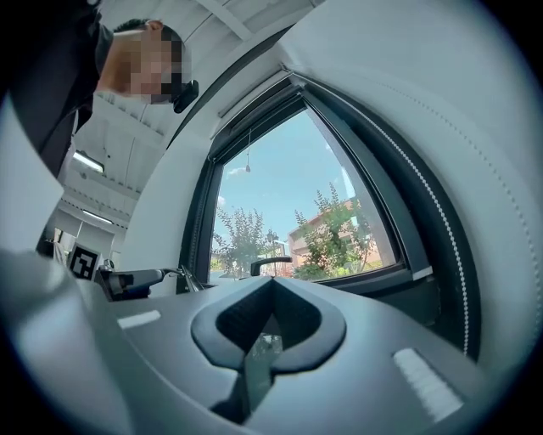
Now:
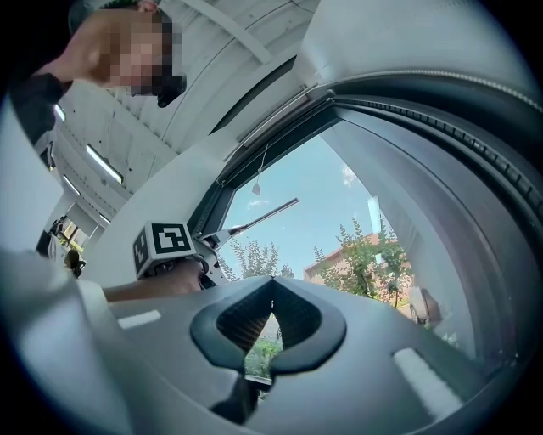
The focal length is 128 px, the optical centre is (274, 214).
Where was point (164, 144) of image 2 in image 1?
[142, 125]
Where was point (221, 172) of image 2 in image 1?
[210, 149]
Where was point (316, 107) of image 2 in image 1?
[289, 100]
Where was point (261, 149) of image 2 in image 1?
[246, 132]
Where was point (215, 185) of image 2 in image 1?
[207, 162]
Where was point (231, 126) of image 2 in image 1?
[212, 102]
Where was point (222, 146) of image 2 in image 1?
[207, 125]
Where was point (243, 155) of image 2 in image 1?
[230, 137]
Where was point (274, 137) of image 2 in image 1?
[256, 123]
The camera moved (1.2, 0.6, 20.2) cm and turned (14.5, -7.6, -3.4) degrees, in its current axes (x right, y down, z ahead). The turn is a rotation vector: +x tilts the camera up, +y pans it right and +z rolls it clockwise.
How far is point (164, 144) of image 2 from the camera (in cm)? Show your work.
In image 1: (142, 125)
Lens distortion: too large to triangulate
Depth by eye: about 135.9 cm
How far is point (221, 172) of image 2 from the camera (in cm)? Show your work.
In image 1: (210, 149)
Lens distortion: too large to triangulate
Depth by eye: about 75.5 cm
